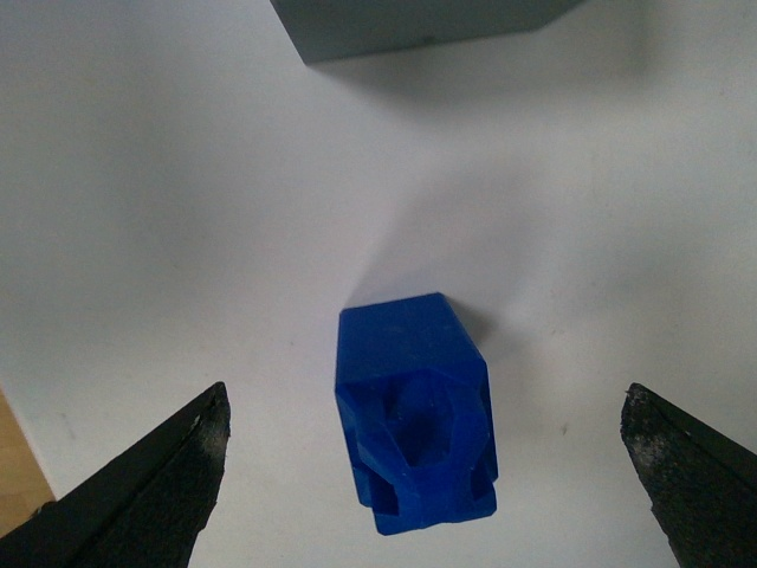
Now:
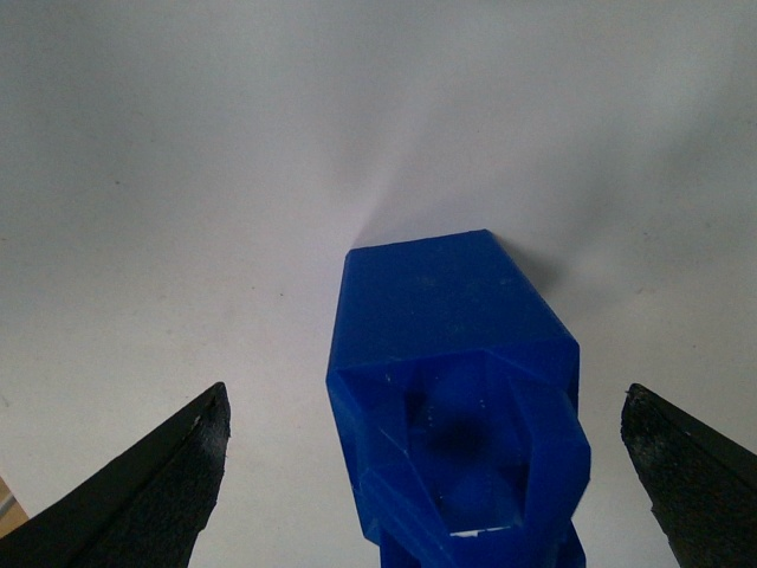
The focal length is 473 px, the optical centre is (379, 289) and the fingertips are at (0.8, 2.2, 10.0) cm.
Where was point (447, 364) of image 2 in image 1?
[408, 378]
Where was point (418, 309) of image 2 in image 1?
[391, 348]
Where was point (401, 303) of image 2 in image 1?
[380, 345]
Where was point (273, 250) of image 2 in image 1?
[287, 311]
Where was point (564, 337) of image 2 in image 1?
[477, 359]
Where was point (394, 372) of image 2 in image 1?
[376, 383]
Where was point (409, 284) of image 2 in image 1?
[386, 332]
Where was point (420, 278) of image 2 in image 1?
[391, 326]
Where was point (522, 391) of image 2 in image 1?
[454, 393]
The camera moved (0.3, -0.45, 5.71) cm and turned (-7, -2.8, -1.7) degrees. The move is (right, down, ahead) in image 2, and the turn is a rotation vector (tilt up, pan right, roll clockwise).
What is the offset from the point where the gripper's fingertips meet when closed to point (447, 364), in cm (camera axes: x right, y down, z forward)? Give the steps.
Match in image 1: (408, 378)
Lens distortion: small
Corrected for the turn = (408, 378) rotated by (7, 2.8, 1.7) degrees = (429, 321)
Shift in y = 321 − 364 = -43 px
Pixels from centre = 321 − 289 = 32 px
Depth = (focal length × move down − pixels from centre × move ahead) ÷ shift = (473 × (-0.45) − 32 × 5.71) ÷ (-43) = (-212.85 − 182.72) ÷ (-43) = -395.57 ÷ (-43) = 9.2 cm
Right of the camera = (x − centre x) × depth ÷ focal length = (447 − 379) × 9.2 ÷ 473 = 1.3 cm
Down from the camera = (y − centre y) × depth ÷ focal length = (364 − 289) × 9.2 ÷ 473 = 1.5 cm
Offset = (right, down, depth) − fingertips = (1.3, 1.5, 9.2) − (0.8, 2.2, 10.0) = (0.5, -0.7, -0.8) cm
Between the fingers? maybe
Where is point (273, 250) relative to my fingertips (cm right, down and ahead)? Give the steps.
Match in image 1: (287, 311)
Lens distortion: small
Corrected for the turn = (287, 311) rotated by (7, 2.8, 1.7) degrees = (311, 251)
Shift in x = 311 − 273 = 38 px
Pixels from centre = 311 − 379 = -68 px
Depth = (focal length × move right − pixels from centre × move ahead) ÷ shift = (473 × 0.3 − (-68) × 5.71) ÷ 38 = (141.9 − (-388.28)) ÷ 38 = 530.18 ÷ 38 = 14.0 cm
Right of the camera = (x − centre x) × depth ÷ focal length = (273 − 379) × 14.0 ÷ 473 = -3.1 cm
Down from the camera = (y − centre y) × depth ÷ focal length = (250 − 289) × 14.0 ÷ 473 = -1.2 cm
Offset = (right, down, depth) − fingertips = (-3.1, -1.2, 14.0) − (0.8, 2.2, 10.0) = (-3.9, -3.4, 4.0) cm
Between the fingers? no
